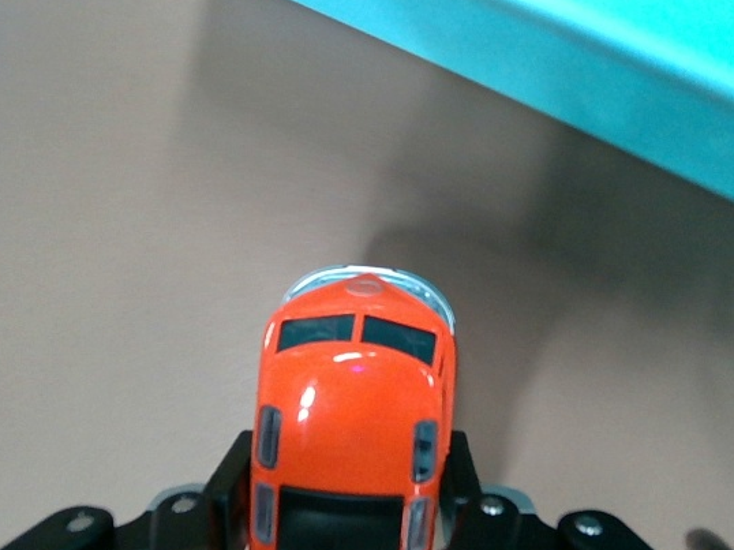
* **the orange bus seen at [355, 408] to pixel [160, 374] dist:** 138 mm
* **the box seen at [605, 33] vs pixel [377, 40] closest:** the box seen at [605, 33]
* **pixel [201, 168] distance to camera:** 210 mm
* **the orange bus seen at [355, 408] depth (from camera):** 112 mm
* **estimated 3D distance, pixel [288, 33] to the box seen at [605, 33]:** 132 mm
